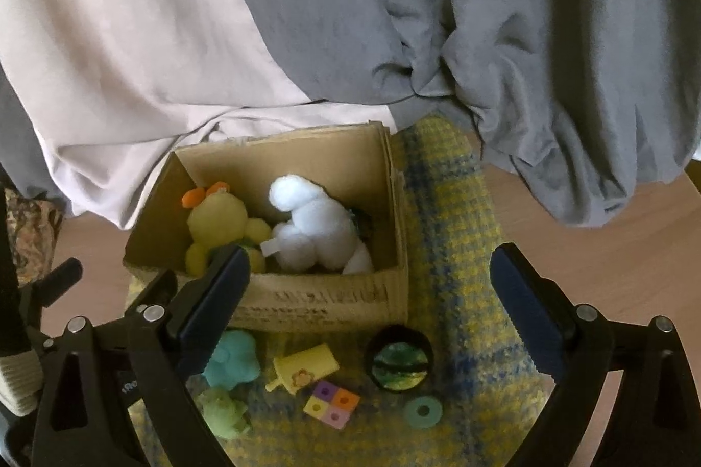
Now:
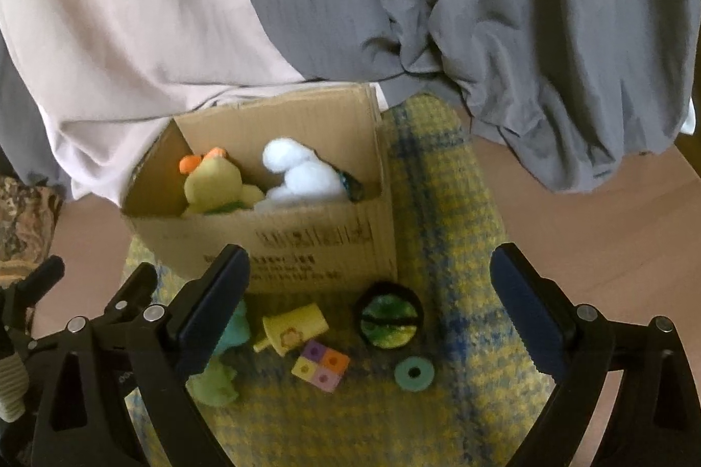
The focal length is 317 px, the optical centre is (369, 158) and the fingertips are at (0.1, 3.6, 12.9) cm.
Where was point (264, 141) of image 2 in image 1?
[270, 178]
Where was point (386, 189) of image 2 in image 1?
[403, 255]
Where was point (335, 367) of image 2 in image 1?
[345, 405]
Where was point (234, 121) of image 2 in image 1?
[238, 156]
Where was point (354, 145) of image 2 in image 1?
[365, 183]
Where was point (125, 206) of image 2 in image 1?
[127, 252]
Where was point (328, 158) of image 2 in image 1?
[337, 195]
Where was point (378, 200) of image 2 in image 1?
[395, 270]
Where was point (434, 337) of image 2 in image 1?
[442, 376]
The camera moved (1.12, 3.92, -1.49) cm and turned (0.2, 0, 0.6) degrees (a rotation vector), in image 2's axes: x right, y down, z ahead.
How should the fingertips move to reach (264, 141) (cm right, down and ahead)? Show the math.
In image 1: (270, 178)
Lens distortion: small
Corrected for the turn = (270, 178) rotated by (-0.2, 0, -0.6) degrees = (270, 180)
Disparity in y = 180 - 141 = 39 px
Pixels from centre = 180 - 158 = 22 px
Depth = (focal length * move down - pixels from centre * move ahead) / disparity = (317 * 3.92 - 22 * (-1.49)) / 39 = (1242.64 - (-32.78)) / 39 = 1275.42 / 39 = 32.7 cm
Right of the camera ≈ -11.3 cm
Down from the camera ≈ -1.8 cm
Offset = (right, down, depth) - fingertips = (-11.3, -1.8, 32.7) - (0.1, 3.6, 12.9) = (-11.4, -5.4, 19.8) cm
Between the fingers? no
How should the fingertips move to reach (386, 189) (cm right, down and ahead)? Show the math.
In image 1: (403, 255)
Lens distortion: small
Corrected for the turn = (403, 255) rotated by (-0.2, 0, -0.6) degrees = (404, 256)
Disparity in y = 256 - 189 = 67 px
Pixels from centre = 256 - 158 = 98 px
Depth = (focal length * move down - pixels from centre * move ahead) / disparity = (317 * 3.92 - 98 * (-1.49)) / 67 = (1242.64 - (-146.02)) / 67 = 1388.66 / 67 = 20.7 cm
Right of the camera = (x - centre x) * depth / focal length = (386 - 369) * 20.7 / 317 = 1.1 cm
Down from the camera = (y - centre y) * depth / focal length = (189 - 158) * 20.7 / 317 = 2.0 cm
Offset = (right, down, depth) - fingertips = (1.1, 2.0, 20.7) - (0.1, 3.6, 12.9) = (1.0, -1.6, 7.8) cm
Between the fingers? no
